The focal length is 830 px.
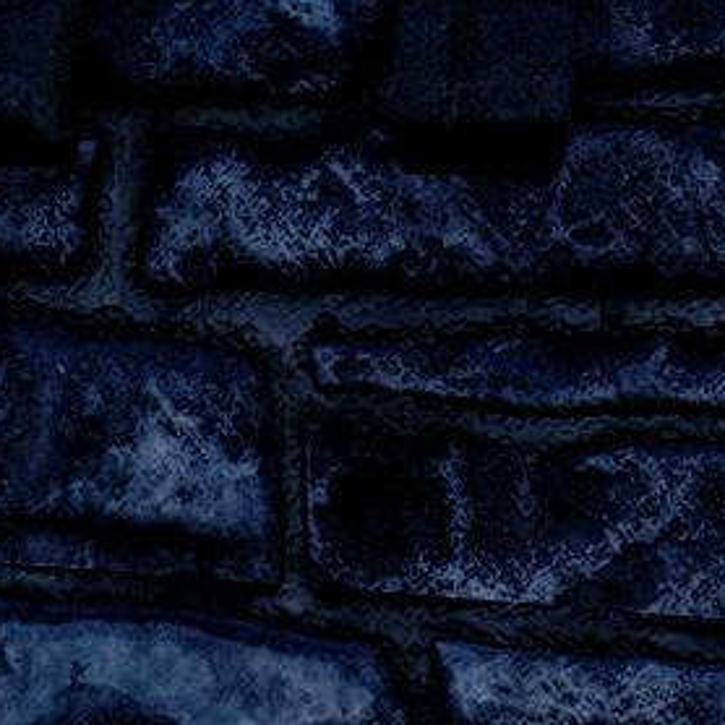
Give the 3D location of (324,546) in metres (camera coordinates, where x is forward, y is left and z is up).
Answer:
(1.63, 0.07, -0.37)

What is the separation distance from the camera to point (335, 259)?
1.70 meters

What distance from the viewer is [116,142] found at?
1817 mm

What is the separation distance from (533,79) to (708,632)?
105 centimetres

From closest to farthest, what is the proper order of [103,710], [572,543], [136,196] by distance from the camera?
[572,543], [103,710], [136,196]

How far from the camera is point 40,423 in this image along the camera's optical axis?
176cm

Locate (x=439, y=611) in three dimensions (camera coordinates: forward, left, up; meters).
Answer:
(1.57, -0.15, -0.49)

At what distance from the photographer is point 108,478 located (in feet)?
5.64

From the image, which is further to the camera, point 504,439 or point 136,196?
point 136,196

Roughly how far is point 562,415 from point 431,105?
0.61m

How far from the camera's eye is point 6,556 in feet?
5.69

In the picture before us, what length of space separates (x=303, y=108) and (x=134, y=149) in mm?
366

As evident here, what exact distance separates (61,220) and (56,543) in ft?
2.21

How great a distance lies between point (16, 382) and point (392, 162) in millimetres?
898

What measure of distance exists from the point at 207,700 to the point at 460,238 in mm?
1043

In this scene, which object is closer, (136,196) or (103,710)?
(103,710)

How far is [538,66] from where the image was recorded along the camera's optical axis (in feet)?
4.91

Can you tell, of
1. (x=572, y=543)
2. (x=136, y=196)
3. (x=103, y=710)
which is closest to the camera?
(x=572, y=543)

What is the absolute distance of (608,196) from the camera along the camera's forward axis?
64.1 inches

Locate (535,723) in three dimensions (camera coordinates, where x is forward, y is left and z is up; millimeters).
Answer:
(1511, -330, -687)

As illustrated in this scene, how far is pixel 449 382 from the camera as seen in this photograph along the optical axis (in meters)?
1.63

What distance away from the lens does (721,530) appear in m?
1.51
